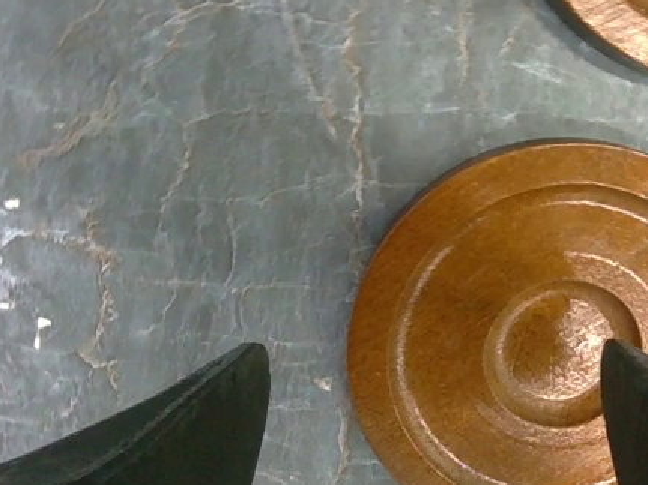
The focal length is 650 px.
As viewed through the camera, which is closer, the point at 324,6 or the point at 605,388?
the point at 605,388

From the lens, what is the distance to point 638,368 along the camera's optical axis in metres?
0.113

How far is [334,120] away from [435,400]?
2.95 inches

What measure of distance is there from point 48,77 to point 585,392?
0.502 feet

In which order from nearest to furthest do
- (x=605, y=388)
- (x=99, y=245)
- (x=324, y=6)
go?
(x=605, y=388) → (x=324, y=6) → (x=99, y=245)

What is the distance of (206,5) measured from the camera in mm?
159

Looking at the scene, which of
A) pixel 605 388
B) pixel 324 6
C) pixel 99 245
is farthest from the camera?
pixel 99 245

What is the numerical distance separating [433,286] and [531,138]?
0.143 feet

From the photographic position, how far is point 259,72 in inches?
6.34

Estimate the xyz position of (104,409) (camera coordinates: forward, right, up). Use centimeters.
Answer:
(18.7, -5.8, -4.6)

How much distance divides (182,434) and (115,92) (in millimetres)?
95

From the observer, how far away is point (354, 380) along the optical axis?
0.540ft

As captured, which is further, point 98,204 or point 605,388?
point 98,204

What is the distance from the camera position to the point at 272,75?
0.161 m

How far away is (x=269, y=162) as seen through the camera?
166 mm

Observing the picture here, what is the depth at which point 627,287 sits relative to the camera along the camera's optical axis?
152mm

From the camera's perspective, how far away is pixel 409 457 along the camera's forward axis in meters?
0.168

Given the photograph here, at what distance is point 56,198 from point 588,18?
0.134 m

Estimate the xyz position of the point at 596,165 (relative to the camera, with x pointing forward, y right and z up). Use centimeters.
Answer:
(14.5, 6.4, 1.8)

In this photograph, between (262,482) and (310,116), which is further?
(262,482)

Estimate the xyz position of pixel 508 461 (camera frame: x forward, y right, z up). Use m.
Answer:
(0.166, 0.049, -0.059)

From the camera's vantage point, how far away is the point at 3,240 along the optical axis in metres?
0.179

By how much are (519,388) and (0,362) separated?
13.7cm
